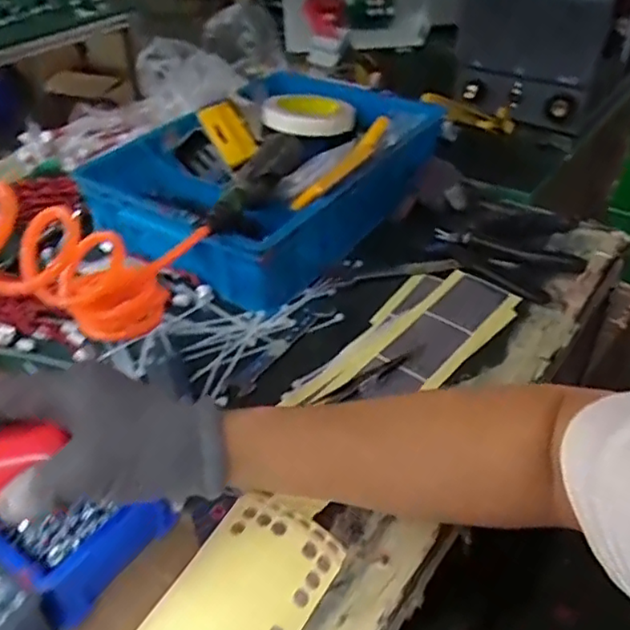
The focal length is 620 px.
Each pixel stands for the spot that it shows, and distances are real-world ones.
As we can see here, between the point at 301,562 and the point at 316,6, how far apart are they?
0.98 m

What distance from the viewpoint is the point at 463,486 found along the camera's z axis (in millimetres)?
342

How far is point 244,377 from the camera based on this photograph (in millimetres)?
537

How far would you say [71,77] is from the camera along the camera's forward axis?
2472 millimetres

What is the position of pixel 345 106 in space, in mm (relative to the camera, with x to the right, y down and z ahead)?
(38, -266, 786)

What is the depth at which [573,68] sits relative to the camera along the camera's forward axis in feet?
3.22

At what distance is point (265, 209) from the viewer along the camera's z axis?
2.099ft

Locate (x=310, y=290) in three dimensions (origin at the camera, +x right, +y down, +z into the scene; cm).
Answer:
(-0.4, -2.5, 62.3)

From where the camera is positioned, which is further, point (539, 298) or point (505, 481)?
point (539, 298)

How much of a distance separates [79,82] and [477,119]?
7.029ft

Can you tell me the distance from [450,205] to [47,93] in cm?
233.3

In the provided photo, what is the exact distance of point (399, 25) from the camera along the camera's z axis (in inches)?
48.49

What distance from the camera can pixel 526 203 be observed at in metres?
0.75

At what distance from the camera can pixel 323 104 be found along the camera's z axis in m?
0.80

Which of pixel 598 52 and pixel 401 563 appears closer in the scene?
pixel 401 563

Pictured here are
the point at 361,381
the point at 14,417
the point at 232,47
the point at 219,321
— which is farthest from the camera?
the point at 232,47

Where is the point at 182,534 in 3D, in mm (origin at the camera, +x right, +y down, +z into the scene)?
(-89, 147, 414)

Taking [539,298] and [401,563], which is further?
[539,298]

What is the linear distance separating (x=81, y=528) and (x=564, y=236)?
565 millimetres

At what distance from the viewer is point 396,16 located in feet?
4.02

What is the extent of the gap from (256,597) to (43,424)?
0.16 m

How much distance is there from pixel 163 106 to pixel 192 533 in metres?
0.57

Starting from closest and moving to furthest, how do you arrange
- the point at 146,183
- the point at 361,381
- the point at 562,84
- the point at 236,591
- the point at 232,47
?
the point at 236,591
the point at 361,381
the point at 146,183
the point at 562,84
the point at 232,47
